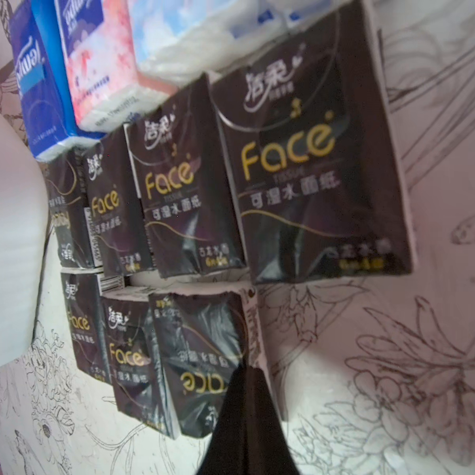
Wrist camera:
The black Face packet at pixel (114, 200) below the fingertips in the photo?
No.
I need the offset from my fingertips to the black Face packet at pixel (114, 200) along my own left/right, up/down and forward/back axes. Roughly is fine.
6 centimetres to the left / 4 centimetres up / 6 centimetres forward.
